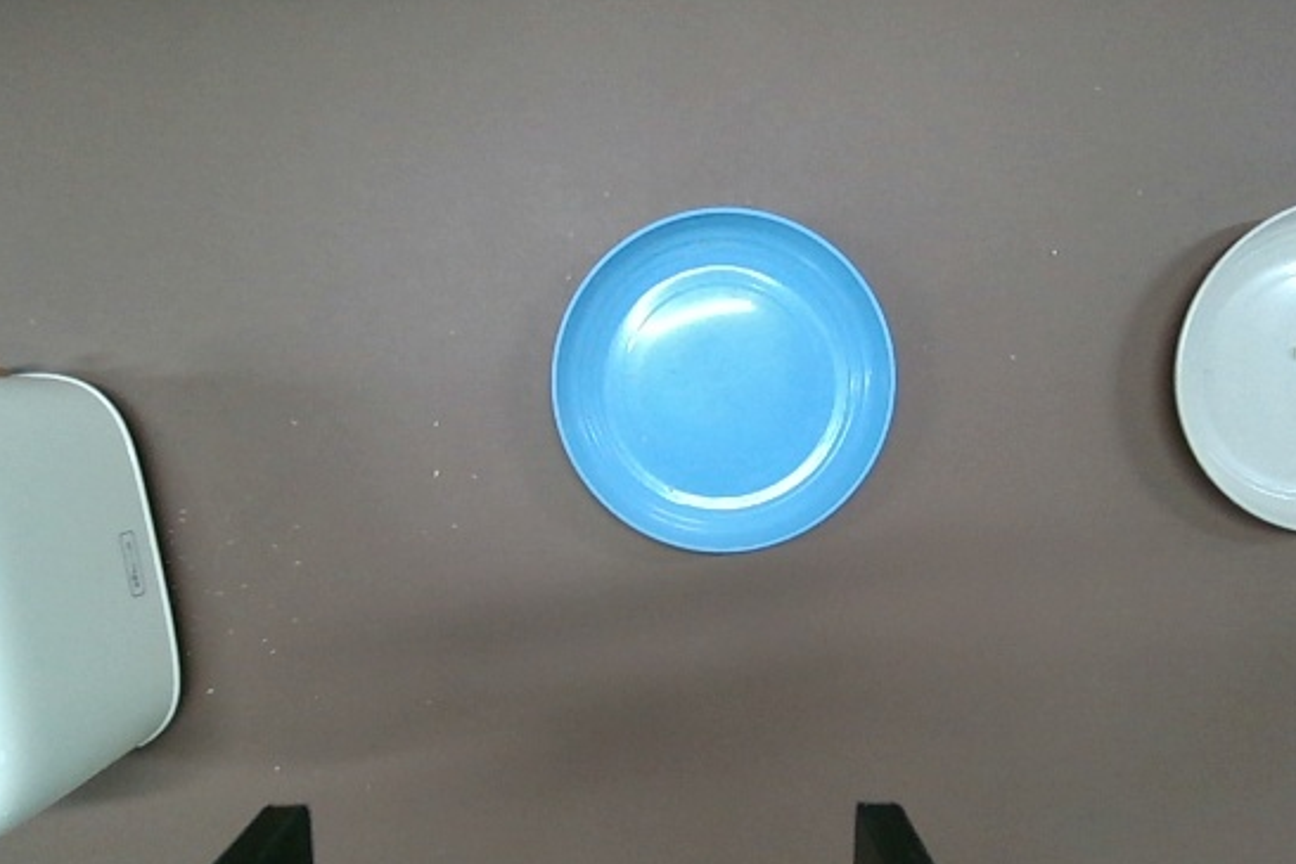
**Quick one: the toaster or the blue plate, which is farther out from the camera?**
The blue plate.

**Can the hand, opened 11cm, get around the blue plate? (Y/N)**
N.

